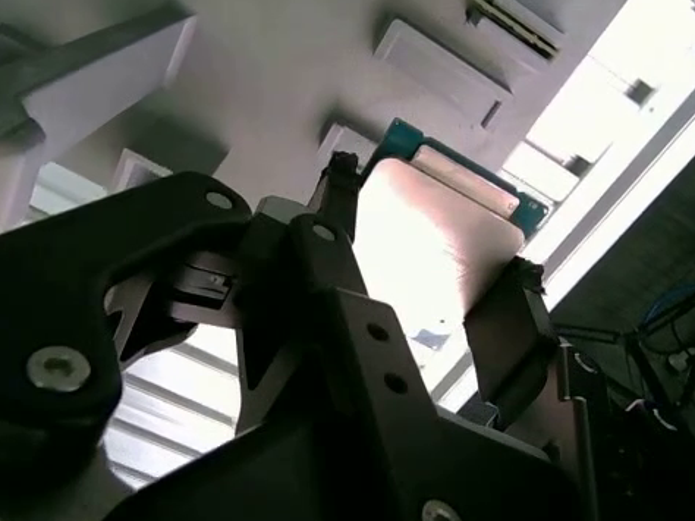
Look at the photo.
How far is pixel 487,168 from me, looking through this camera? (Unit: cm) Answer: 26.0 centimeters
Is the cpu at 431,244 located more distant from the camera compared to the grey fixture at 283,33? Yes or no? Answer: no
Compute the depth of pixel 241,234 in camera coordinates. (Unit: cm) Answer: 10.8 centimeters
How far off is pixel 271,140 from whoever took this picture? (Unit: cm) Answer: 26.2 centimeters
